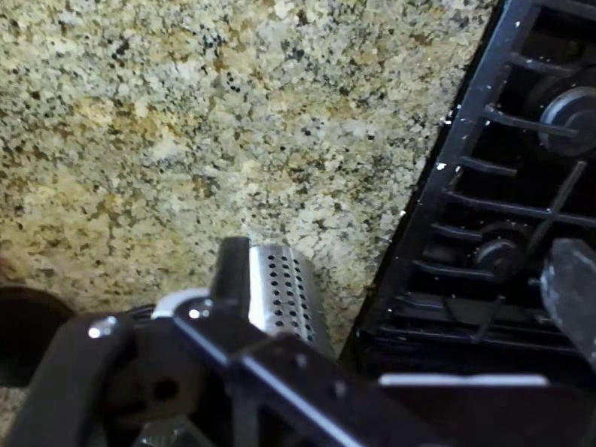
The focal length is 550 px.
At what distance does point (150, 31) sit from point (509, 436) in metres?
0.500

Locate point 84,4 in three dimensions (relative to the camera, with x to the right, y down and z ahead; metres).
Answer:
(-0.189, -0.194, 0.486)

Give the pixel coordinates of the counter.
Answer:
(152,93)

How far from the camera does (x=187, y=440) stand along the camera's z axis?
46.7cm

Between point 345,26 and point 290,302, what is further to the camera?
point 290,302

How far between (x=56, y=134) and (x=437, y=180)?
40.6cm

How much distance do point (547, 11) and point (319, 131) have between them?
0.807 ft

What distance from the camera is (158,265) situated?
659 mm

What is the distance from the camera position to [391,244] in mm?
684

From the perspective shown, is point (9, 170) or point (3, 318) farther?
point (3, 318)

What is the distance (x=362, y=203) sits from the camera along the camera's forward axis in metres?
0.645

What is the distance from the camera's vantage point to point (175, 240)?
25.31 inches

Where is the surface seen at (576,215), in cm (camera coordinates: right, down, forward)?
(33.9, -1.0, 67.1)

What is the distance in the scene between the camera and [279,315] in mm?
560

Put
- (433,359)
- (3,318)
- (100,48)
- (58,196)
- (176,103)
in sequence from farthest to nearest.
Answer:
(433,359)
(3,318)
(58,196)
(176,103)
(100,48)

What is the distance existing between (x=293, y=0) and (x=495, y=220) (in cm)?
35.0

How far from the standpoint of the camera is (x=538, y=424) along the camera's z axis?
0.286ft

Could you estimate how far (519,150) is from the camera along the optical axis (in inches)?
23.89
